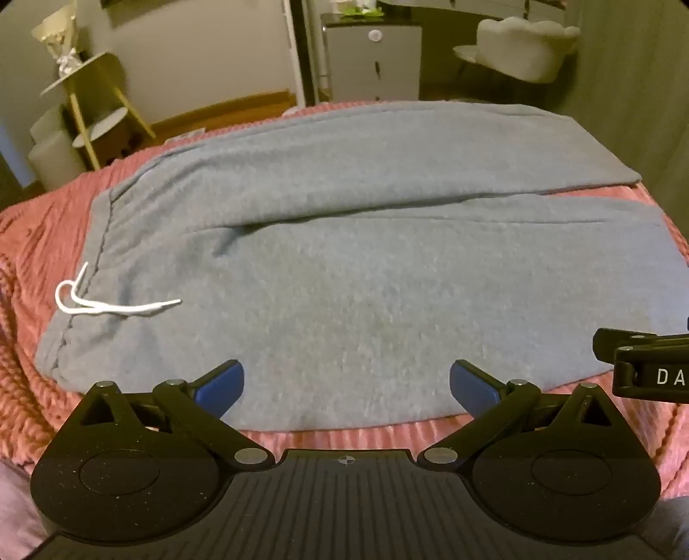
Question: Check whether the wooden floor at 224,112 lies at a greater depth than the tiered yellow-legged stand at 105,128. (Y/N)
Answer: Y

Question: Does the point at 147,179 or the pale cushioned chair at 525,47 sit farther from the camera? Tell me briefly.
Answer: Looks like the pale cushioned chair at 525,47.

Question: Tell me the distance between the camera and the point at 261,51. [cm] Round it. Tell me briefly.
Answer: Roughly 138cm from the viewpoint.

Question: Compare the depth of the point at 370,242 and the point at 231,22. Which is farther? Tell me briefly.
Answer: The point at 231,22, I'd say.

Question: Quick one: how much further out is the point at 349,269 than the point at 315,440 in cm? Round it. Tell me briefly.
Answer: by 8cm

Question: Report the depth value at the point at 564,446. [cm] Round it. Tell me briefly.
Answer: It's roughly 5cm from the lens.

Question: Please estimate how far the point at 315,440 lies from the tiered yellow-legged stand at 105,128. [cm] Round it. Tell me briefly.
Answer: ~197cm

